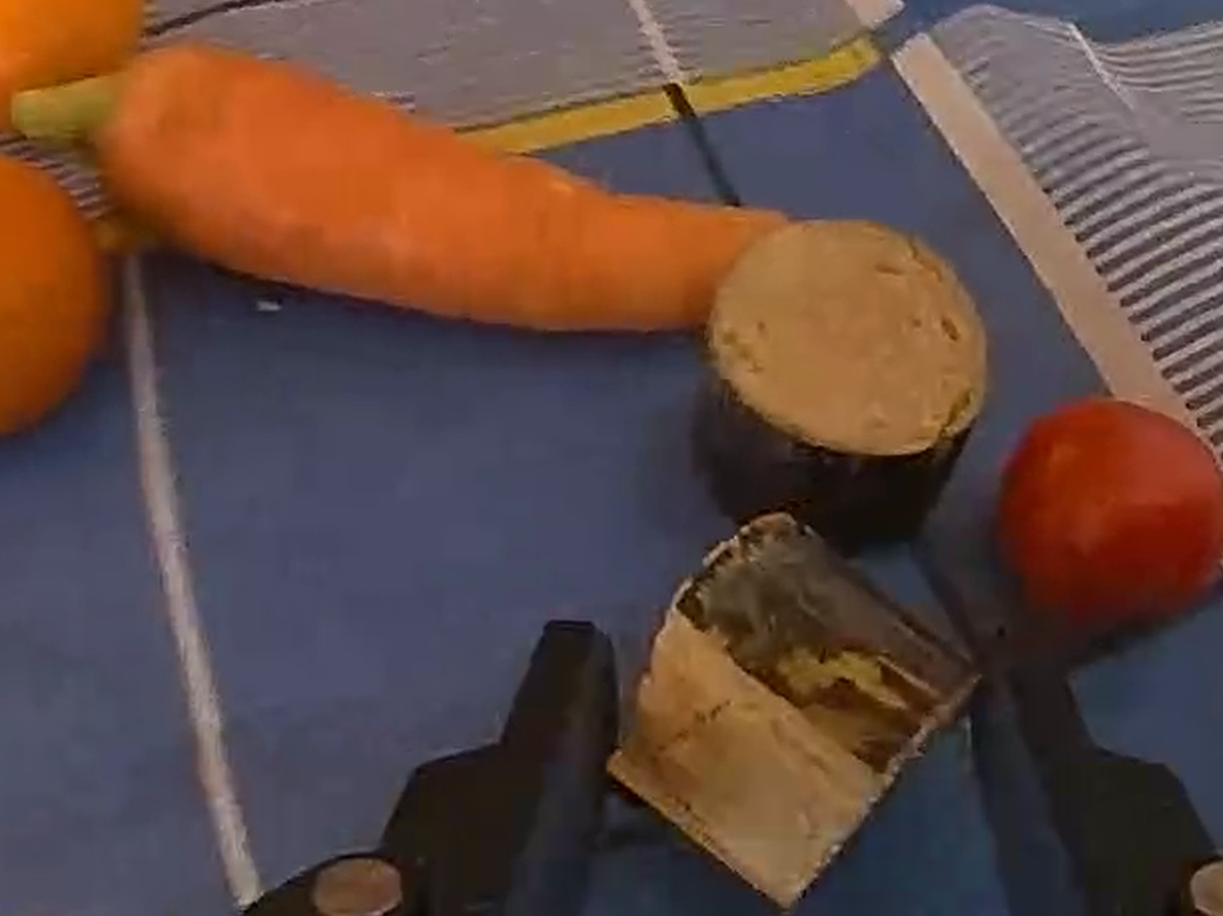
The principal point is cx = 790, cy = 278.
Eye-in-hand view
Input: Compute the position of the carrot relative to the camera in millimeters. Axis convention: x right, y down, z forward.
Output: (-49, -17, 158)
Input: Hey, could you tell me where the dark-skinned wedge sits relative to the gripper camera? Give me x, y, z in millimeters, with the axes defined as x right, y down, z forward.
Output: (1, 37, 112)
